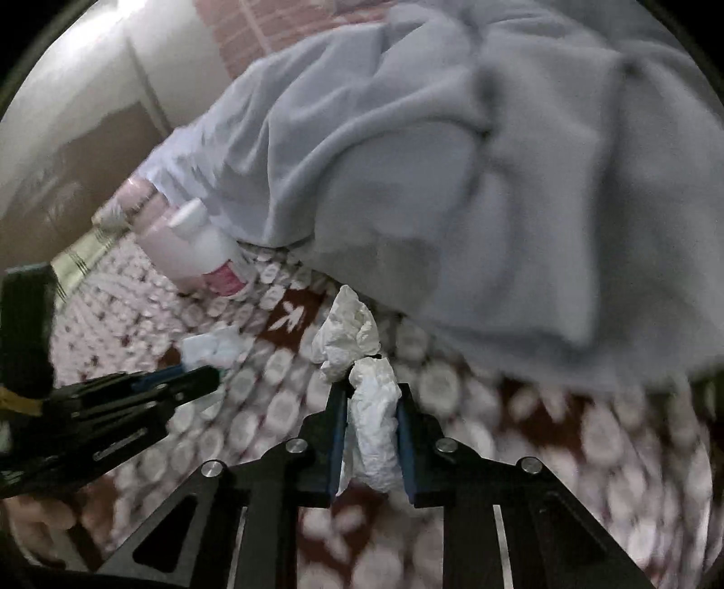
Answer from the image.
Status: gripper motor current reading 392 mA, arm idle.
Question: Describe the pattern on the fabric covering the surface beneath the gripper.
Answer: pale round spots with white floral motifs on dark red patches

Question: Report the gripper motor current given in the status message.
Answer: 392 mA

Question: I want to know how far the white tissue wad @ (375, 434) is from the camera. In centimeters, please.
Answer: 9.6

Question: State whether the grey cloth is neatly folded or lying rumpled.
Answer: lying rumpled

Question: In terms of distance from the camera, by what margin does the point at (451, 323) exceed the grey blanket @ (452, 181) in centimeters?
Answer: 4.0

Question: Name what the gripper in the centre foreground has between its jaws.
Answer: a crumpled white tissue

